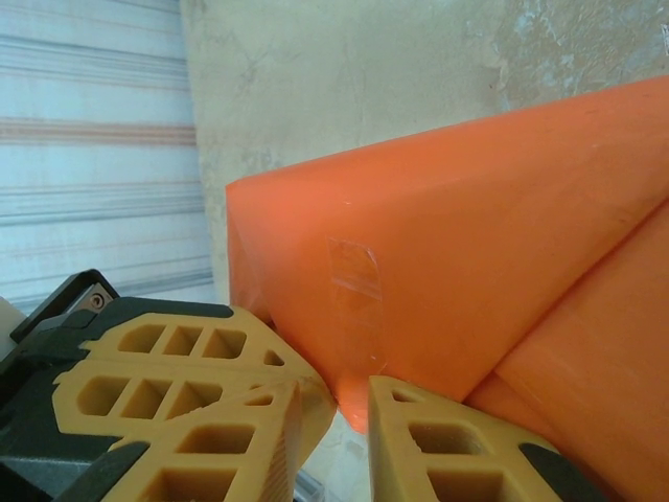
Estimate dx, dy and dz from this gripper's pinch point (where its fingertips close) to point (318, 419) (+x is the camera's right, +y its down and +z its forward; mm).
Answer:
(-4, 8, 6)

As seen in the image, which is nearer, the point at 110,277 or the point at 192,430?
the point at 192,430

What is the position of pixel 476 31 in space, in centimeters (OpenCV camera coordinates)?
(8.1, -12.1, 22.8)

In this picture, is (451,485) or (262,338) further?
(262,338)

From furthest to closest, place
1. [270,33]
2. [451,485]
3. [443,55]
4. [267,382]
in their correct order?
1. [270,33]
2. [443,55]
3. [267,382]
4. [451,485]

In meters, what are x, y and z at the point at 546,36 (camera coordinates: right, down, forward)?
(0.104, -0.103, 0.199)

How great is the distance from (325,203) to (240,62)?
429 mm

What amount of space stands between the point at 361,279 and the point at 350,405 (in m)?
0.034

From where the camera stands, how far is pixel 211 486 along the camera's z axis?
0.199 feet

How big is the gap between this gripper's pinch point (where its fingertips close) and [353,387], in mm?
8

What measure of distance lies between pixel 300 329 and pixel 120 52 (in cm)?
63.9

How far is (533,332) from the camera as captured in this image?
6.2 cm

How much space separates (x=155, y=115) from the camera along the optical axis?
0.617 meters

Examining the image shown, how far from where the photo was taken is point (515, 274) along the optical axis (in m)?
0.062

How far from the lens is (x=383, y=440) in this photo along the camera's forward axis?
0.228 feet

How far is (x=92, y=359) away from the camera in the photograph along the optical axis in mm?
105

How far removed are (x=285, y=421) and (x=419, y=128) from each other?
0.763 ft

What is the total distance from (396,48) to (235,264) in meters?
0.205

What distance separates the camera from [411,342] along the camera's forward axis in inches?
3.21

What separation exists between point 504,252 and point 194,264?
2.084ft

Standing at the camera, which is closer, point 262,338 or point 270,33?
point 262,338

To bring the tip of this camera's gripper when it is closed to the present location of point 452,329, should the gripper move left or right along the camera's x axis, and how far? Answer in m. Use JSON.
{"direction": "right", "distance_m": 0.021}

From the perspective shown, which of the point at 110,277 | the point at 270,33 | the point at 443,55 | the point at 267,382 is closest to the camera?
the point at 267,382

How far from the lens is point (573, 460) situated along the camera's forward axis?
6.2 cm

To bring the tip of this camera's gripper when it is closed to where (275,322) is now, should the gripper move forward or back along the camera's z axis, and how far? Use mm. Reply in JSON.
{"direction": "forward", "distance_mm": 32}

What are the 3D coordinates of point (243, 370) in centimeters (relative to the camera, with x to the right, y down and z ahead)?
(-2.2, 3.0, 10.1)

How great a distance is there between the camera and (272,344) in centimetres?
11.0
